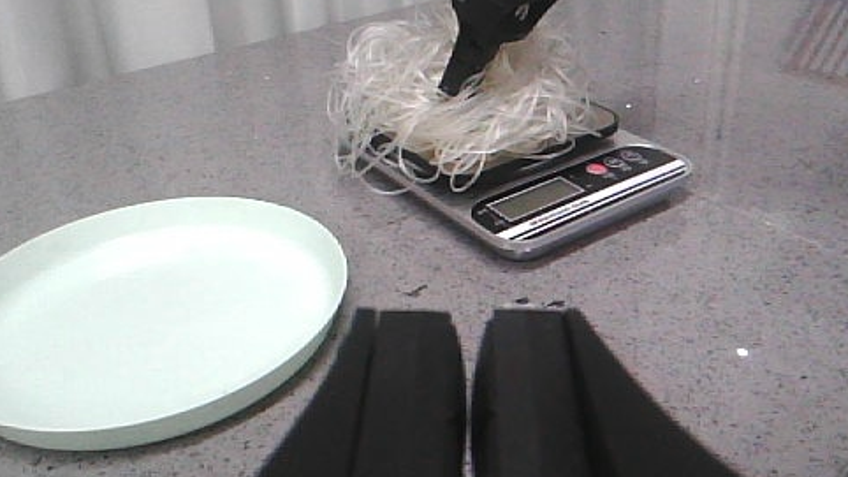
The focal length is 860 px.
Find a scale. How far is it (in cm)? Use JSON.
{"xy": [532, 205], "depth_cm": 47.5}
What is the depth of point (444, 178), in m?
0.50
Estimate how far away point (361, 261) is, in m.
0.47
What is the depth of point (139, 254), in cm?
47.8
